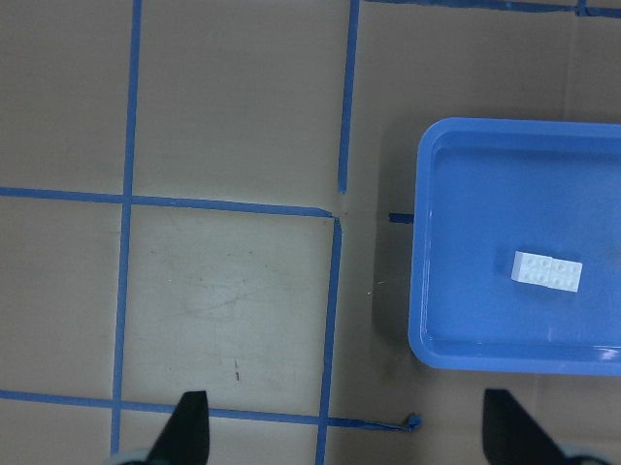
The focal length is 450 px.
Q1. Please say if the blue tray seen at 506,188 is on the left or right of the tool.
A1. Right for the blue tray seen at 506,188.

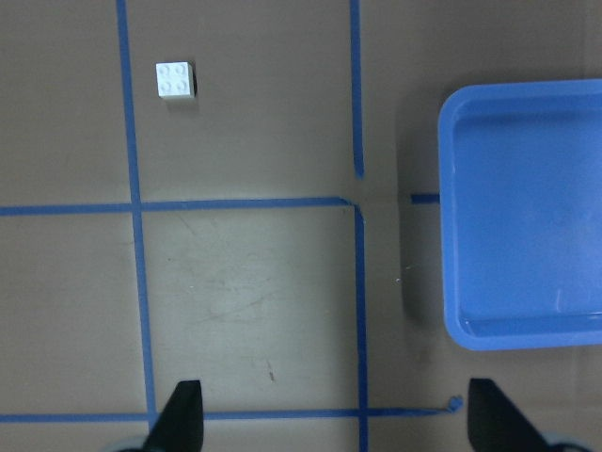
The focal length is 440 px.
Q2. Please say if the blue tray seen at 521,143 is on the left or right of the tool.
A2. Right for the blue tray seen at 521,143.

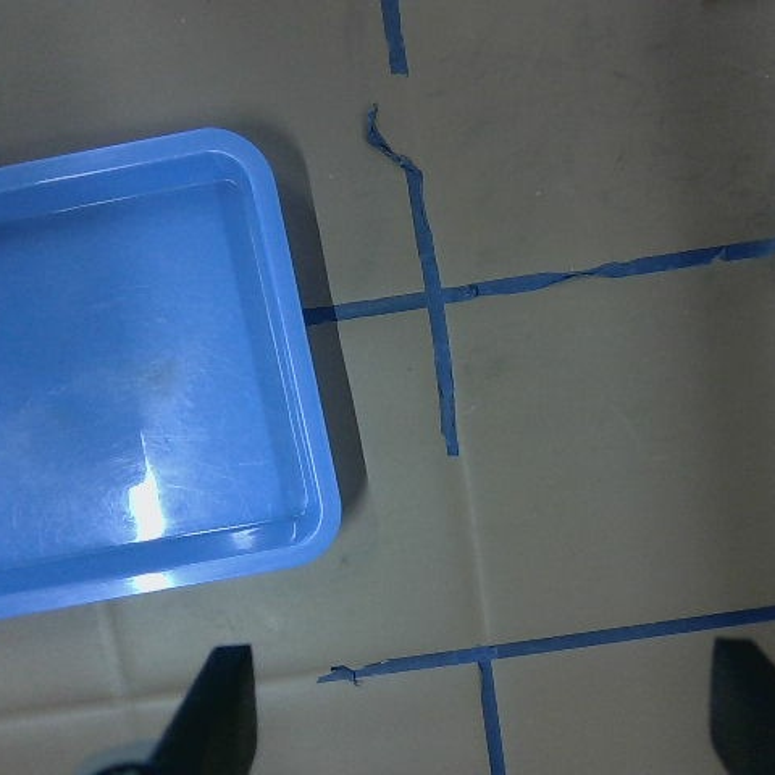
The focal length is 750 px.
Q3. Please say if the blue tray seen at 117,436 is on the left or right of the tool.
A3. Left for the blue tray seen at 117,436.

